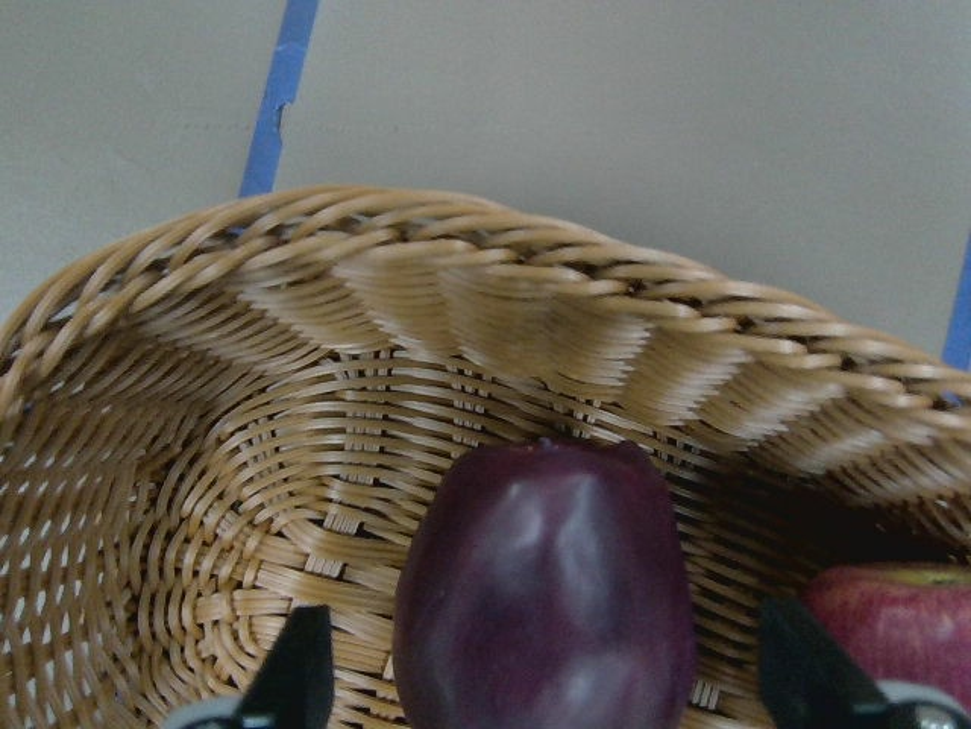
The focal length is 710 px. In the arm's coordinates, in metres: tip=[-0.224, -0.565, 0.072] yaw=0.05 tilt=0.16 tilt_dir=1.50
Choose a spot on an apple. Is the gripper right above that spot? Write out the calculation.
Apple: at (898, 615)
Spot straight below the gripper: (540, 618)
Gap right in the image ≈ 0.084 m
Gap up in the image ≈ -0.002 m
Image right, in the arm's axes = (cos(yaw), sin(yaw)) = (cos(0.05), sin(0.05)) = (0.999, 0.050)
Image up, in the arm's axes = (-sin(yaw), cos(yaw)) = (-0.050, 0.999)
Move = gap right × image right + gap up × image up = 0.084 × (0.999, 0.050) + (-0.002) × (-0.050, 0.999) = (0.084, 0.002) m
New position = tip + move = (-0.224, -0.565) + (0.084, 0.002) = (-0.140, -0.563) m
Distance to move = √(0.084² + 0.002²) = 0.084 m
Lined up (within 0.02 m)? 0.084 ≥ 0.02, so no
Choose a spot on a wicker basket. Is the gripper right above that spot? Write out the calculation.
Wicker basket: at (245, 391)
Spot straight below the gripper: (540, 618)
Gap right in the image ≈ -0.083 m
Gap up in the image ≈ 0.054 m
Image right, in the arm's axes = (cos(yaw), sin(yaw)) = (cos(0.05), sin(0.05)) = (0.999, 0.050)
Image up, in the arm's axes = (-sin(yaw), cos(yaw)) = (-0.050, 0.999)
Move = gap right × image right + gap up × image up = -0.083 × (0.999, 0.050) + 0.054 × (-0.050, 0.999) = (-0.086, 0.050) m
New position = tip + move = (-0.224, -0.565) + (-0.086, 0.050) = (-0.310, -0.515) m
Distance to move = √((-0.086)² + 0.050²) = 0.099 m
Lined up (within 0.02 m)? 0.099 ≥ 0.02, so no
